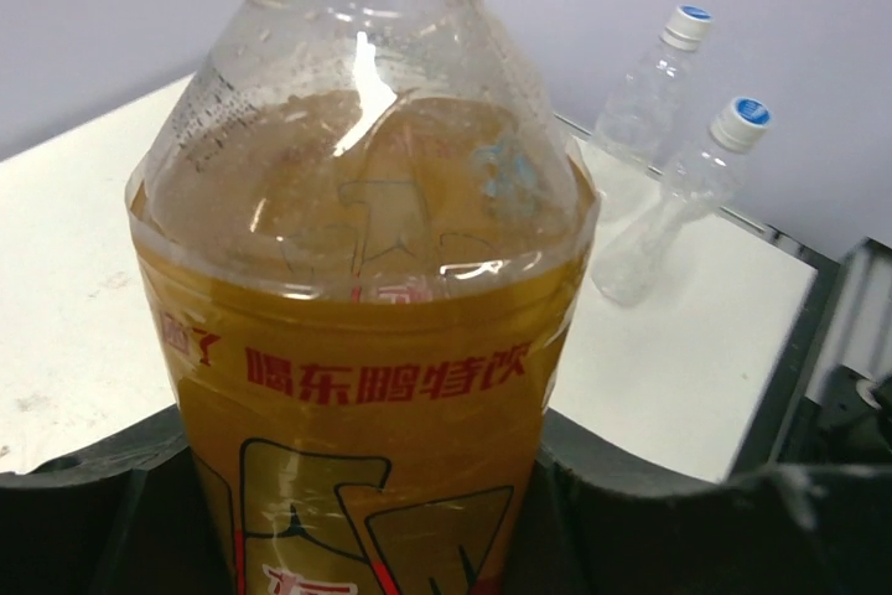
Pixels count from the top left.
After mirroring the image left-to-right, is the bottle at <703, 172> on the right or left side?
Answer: left
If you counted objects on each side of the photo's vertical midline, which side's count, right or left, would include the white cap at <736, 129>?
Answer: right
